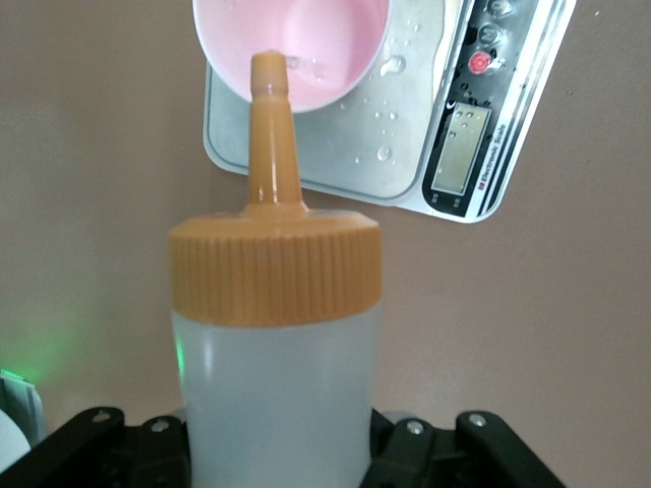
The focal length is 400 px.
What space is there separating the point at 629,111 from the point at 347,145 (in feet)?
0.563

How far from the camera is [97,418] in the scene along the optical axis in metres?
0.099

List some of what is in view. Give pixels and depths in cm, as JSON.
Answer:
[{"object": "sauce", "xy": [274, 334], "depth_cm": 7.5}, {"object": "cup", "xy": [294, 46], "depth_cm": 21.7}]

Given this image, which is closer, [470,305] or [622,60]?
[622,60]

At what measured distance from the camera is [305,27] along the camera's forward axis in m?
0.214

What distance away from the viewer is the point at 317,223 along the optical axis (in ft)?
0.264

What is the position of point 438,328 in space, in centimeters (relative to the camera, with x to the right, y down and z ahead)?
(9.0, 6.8, 31.9)

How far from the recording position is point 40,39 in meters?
0.295

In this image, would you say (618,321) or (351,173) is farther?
(618,321)

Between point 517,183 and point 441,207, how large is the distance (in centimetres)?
5.5

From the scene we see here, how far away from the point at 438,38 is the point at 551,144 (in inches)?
4.12

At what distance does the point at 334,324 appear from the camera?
0.262 feet

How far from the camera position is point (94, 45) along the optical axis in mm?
288

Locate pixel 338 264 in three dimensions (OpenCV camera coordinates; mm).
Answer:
(2, 4, 81)

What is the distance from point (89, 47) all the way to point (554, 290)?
38.9cm

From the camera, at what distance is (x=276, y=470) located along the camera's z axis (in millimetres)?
87

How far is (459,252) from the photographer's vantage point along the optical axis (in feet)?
0.956

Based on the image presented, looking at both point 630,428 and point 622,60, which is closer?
point 622,60
